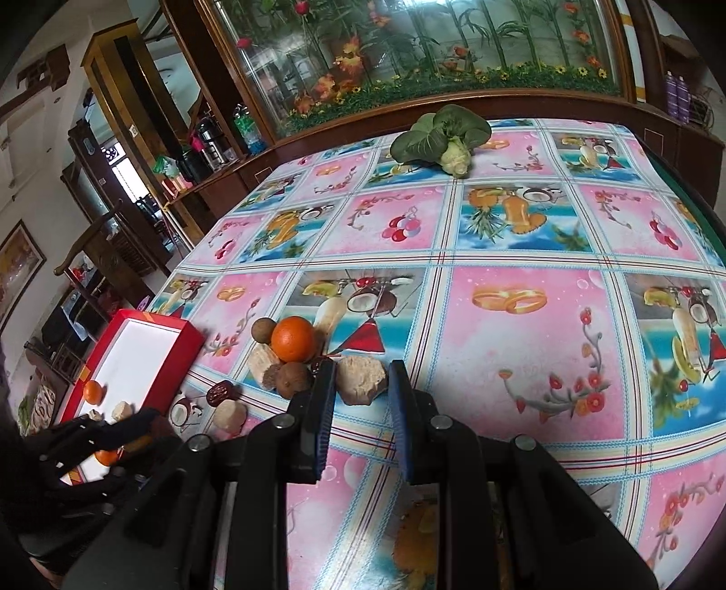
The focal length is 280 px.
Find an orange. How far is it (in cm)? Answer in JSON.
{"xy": [293, 339], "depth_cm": 18.2}
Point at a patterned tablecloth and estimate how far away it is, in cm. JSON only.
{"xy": [522, 363], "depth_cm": 14.1}
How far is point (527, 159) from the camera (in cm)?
29.5
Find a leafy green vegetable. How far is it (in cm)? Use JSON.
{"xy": [440, 136], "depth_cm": 29.4}
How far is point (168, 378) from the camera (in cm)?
21.5
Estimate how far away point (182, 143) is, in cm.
160.0
